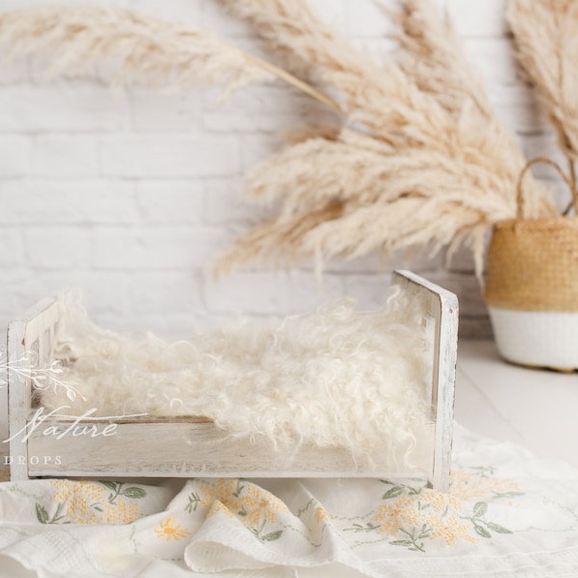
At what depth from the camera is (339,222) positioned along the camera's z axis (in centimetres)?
120

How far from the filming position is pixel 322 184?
1.23 meters

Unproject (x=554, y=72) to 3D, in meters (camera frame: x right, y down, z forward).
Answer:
(0.45, -0.37, 1.24)

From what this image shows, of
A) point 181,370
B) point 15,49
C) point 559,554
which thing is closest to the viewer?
point 559,554

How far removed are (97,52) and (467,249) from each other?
0.75 m

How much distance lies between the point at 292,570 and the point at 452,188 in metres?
0.80

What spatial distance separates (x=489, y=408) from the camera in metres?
1.00

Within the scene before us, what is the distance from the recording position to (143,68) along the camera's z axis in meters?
1.20

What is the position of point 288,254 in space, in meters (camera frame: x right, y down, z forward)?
(0.00, -0.06, 1.33)

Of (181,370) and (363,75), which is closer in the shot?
(181,370)

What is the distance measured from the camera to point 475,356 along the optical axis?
1.28 m

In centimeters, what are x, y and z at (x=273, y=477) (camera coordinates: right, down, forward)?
(-1, 17, 67)

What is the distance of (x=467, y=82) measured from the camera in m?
1.24

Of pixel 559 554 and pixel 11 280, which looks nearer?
pixel 559 554

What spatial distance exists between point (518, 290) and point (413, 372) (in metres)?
0.54

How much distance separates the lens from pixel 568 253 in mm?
1118

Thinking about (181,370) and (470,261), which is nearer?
(181,370)

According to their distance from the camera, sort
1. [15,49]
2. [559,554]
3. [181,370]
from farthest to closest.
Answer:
[15,49], [181,370], [559,554]

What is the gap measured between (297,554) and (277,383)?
157 mm

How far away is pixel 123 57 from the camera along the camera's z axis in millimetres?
1204

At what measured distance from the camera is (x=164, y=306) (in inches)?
53.9

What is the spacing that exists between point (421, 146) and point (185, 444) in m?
0.77

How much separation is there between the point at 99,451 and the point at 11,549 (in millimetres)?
123
